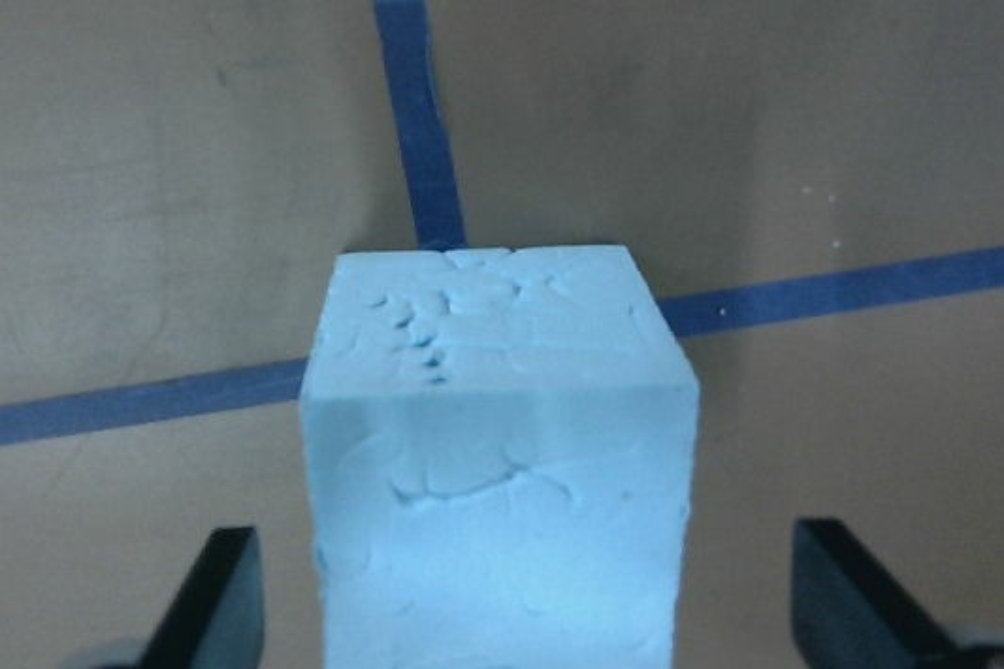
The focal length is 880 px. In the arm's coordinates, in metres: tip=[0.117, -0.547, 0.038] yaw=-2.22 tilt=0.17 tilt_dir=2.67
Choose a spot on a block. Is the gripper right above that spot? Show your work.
Block: pixel (500, 473)
Going straight down, the gripper lands at: (520, 541)
Offset right in the picture ≈ -0.005 m
Offset up in the picture ≈ 0.026 m
Picture right, in the arm's axes = (cos(yaw), sin(yaw)) = (cos(-2.22), sin(-2.22)) = (-0.605, -0.797)
Picture up, in the arm's axes = (-sin(yaw), cos(yaw)) = (0.797, -0.605)
Move = offset right * picture right + offset up * picture up = -0.005 * (-0.605, -0.797) + 0.026 * (0.797, -0.605) = (0.024, -0.012) m
Target = tip + move = (0.117, -0.547) + (0.024, -0.012) = (0.141, -0.559) m
Distance to move = sqrt(0.024^2 + (-0.012)^2) = 0.027 m
Lined up (within 0.02 m)? 0.027 >= 0.02, so no
